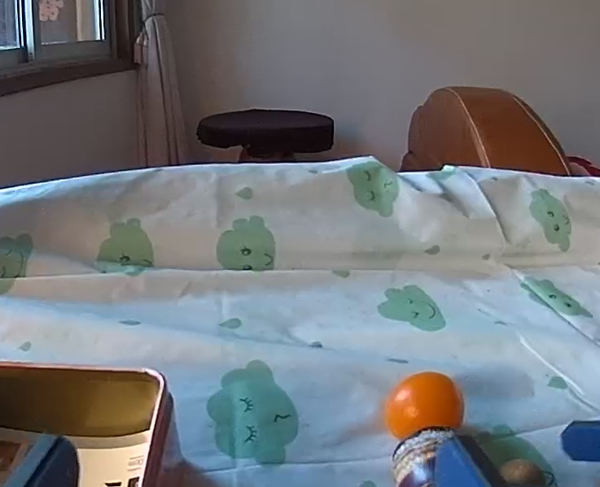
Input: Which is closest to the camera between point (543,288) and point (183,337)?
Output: Point (183,337) is closer.
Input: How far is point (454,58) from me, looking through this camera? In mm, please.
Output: The depth is 2274 mm.
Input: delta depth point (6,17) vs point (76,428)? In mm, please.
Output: The gap is 1223 mm.
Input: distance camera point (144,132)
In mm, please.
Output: The camera is 2255 mm from point (144,132).
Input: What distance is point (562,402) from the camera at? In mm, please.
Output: Depth: 242 mm.
